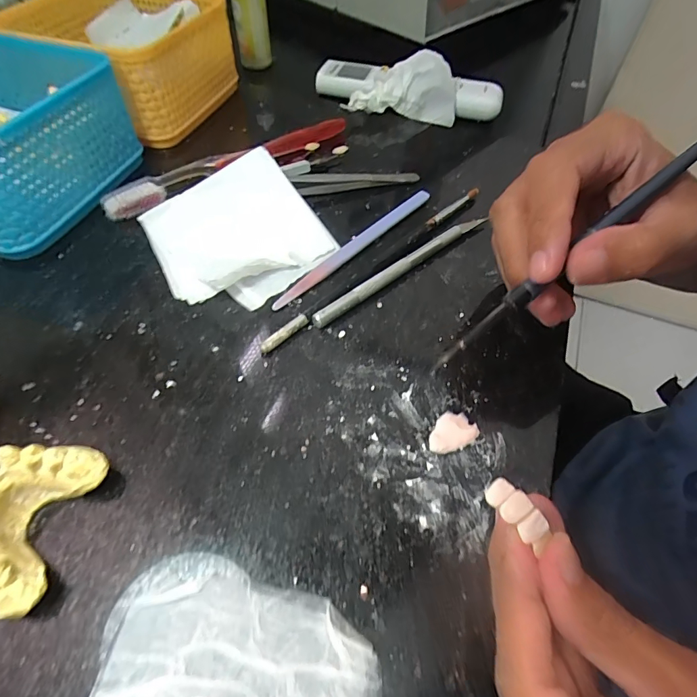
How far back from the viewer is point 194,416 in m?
0.193

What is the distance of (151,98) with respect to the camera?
29.4 cm

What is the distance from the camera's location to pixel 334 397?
0.200m

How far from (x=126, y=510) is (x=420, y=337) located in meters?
0.154

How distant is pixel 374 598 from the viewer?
151 millimetres

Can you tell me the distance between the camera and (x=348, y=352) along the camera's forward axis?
0.707ft

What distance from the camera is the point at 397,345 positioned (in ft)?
0.719

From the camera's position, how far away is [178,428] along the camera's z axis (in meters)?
0.189

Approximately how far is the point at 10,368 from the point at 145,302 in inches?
2.65

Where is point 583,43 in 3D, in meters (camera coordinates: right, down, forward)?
(0.412, -0.533, 0.735)

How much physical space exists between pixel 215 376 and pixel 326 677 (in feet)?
0.423

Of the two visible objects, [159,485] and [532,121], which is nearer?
[159,485]

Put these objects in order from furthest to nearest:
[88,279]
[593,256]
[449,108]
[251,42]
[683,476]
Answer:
[251,42] > [449,108] > [683,476] > [88,279] > [593,256]

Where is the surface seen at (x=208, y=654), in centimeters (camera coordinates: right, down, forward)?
(-4.6, 10.1, 14.0)

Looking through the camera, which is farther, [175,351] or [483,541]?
[175,351]

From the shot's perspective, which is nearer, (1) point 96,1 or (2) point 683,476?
(2) point 683,476

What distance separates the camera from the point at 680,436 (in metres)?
0.296

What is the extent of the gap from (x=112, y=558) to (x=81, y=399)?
75 millimetres

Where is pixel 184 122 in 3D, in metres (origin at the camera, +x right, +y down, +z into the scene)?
(-0.124, -0.171, 0.324)

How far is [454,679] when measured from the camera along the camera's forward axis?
0.138m

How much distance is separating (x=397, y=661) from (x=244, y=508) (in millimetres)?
76

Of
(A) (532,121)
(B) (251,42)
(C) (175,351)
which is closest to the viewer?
(C) (175,351)

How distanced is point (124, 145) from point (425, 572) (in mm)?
314
